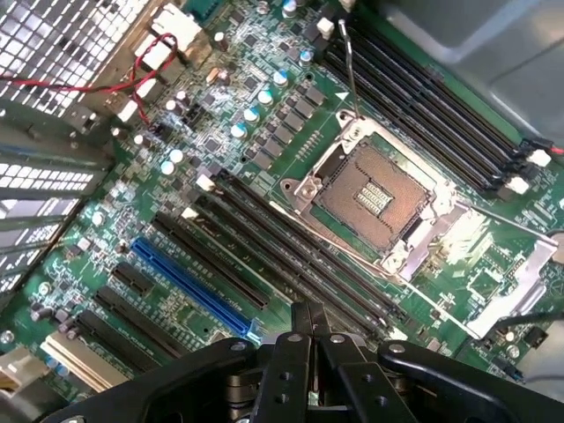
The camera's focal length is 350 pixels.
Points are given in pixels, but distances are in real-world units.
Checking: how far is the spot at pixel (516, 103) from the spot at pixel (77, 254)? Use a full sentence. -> A straight line from the spot at pixel (516, 103) to the spot at pixel (77, 254) would be 286 millimetres long.
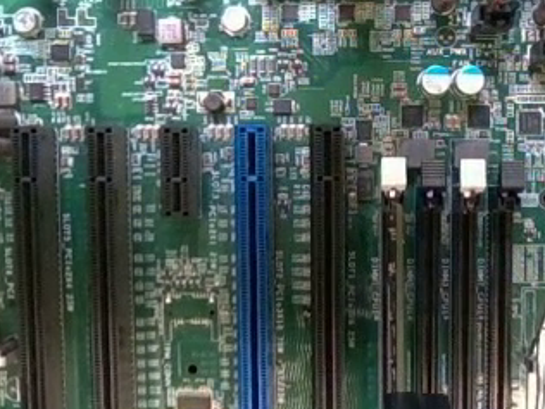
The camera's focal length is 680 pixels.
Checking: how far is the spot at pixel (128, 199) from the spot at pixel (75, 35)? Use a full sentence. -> A straight line from the spot at pixel (128, 199) to the spot at pixel (75, 35) would be 48 millimetres long.
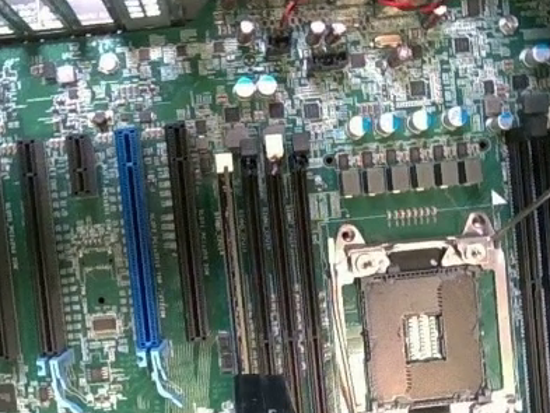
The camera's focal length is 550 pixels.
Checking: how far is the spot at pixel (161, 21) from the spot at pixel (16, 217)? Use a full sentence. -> A straight line from the spot at pixel (161, 21) to the spot at pixel (16, 217) would be 102 millimetres long.
